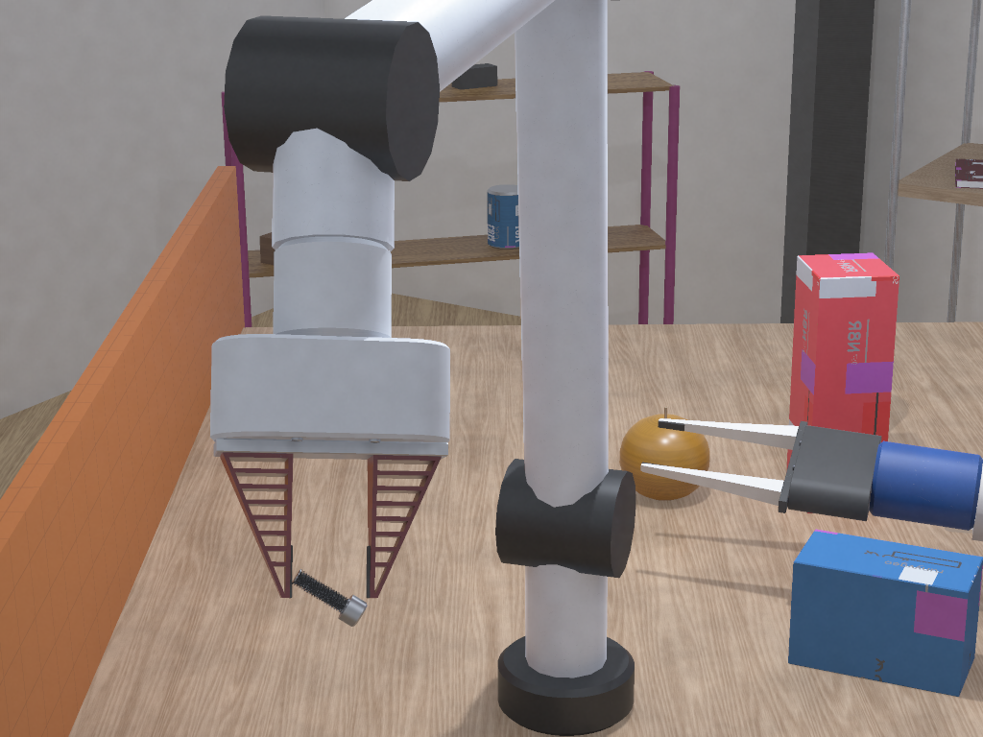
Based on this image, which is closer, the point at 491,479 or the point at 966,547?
the point at 966,547

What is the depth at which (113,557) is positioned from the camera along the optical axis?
1340mm

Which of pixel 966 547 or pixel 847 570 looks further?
pixel 966 547

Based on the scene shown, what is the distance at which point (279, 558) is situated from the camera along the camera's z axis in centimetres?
145.3

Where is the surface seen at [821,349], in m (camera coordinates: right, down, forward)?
(0.273, -0.016, 1.482)

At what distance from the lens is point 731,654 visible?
129.4 cm

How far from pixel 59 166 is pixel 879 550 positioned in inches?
132.09

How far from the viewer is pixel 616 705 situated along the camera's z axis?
1.193 metres

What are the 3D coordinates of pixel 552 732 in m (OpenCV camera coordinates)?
(0.040, 0.242, 1.186)

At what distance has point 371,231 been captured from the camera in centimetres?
78.9

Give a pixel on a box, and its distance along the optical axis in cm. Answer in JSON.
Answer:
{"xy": [843, 343], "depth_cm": 148.2}

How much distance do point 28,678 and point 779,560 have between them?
2.047 ft

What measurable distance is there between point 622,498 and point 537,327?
135 millimetres

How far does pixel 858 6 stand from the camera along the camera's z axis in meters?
3.999

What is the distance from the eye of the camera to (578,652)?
3.899 ft

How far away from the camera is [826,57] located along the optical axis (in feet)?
13.243

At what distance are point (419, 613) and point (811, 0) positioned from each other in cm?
302.6

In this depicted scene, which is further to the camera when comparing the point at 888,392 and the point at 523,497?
the point at 888,392
